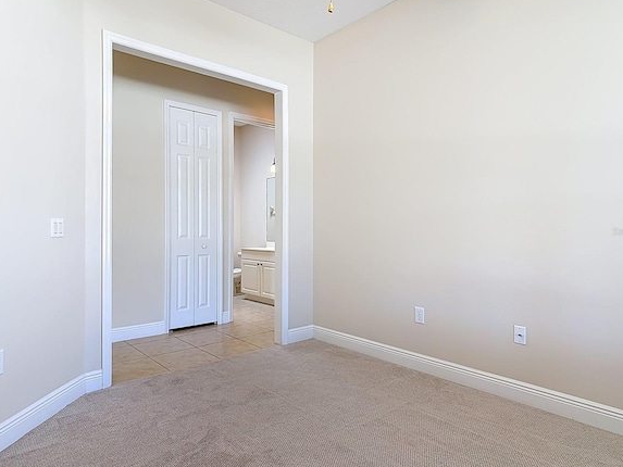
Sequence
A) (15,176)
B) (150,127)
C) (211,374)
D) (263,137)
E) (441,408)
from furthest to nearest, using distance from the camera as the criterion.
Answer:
(263,137)
(150,127)
(211,374)
(441,408)
(15,176)

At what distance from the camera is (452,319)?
9.50 ft

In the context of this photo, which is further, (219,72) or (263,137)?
(263,137)

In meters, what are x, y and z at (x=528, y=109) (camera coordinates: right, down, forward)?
(1.32, -0.76, 2.50)

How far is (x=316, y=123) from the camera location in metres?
3.97

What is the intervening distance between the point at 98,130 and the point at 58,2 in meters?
0.74

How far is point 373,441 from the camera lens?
2.05 m

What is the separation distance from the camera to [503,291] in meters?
2.62

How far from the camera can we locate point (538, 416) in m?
2.35

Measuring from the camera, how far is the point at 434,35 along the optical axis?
9.87ft

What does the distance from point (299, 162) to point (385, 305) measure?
5.13 feet

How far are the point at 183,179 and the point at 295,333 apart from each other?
2.05 meters

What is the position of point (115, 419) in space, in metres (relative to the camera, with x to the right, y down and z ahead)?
(-1.08, 1.03, 2.25)

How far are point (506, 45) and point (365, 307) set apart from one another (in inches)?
86.2

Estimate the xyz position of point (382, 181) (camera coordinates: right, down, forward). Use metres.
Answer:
(0.58, -0.43, 3.38)

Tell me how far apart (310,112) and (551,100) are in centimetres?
217

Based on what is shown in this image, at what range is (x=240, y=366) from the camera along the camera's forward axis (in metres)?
3.18

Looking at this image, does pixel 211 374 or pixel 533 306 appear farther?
pixel 211 374

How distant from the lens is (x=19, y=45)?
6.66ft

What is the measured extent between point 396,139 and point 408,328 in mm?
1492

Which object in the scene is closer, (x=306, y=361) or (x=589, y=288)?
(x=589, y=288)

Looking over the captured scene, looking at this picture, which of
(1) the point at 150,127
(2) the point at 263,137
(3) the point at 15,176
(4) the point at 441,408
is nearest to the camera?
(3) the point at 15,176

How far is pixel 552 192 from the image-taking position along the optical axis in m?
2.40
